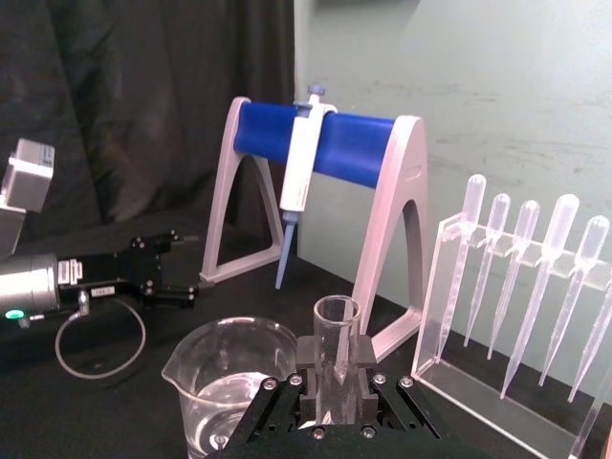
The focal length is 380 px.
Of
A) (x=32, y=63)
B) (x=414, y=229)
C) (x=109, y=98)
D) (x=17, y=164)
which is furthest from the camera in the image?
(x=109, y=98)

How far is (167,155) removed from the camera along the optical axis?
32.82 inches

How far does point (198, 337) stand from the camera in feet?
0.956

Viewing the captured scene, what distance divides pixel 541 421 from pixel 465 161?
484 mm

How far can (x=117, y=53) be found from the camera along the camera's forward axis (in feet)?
2.309

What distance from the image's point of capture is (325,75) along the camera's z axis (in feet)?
2.918

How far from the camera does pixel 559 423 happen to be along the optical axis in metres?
0.364

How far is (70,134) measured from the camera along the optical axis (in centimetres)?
69.7

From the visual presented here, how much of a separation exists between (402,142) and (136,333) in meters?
0.389

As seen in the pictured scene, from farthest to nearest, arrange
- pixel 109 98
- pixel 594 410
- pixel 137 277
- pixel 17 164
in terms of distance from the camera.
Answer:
pixel 109 98, pixel 137 277, pixel 594 410, pixel 17 164

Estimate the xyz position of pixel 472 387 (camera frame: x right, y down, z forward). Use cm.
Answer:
(17.7, 16.6, 39.5)

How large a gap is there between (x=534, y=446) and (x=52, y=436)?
44.0 cm

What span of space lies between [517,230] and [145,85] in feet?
2.393

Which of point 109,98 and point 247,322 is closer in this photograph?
point 247,322

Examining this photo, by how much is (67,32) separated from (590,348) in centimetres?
84.5

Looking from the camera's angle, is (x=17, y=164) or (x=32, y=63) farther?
(x=32, y=63)

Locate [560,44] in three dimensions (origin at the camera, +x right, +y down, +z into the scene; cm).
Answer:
(39.1, -28.5, 57.1)

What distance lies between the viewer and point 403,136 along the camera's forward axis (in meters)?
0.347

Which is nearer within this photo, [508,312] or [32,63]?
[32,63]

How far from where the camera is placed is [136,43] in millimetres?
718

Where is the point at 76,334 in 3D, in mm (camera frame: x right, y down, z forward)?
(-285, 129, 464)

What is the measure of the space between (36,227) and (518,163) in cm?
89.3

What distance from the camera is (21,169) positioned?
27.4 centimetres
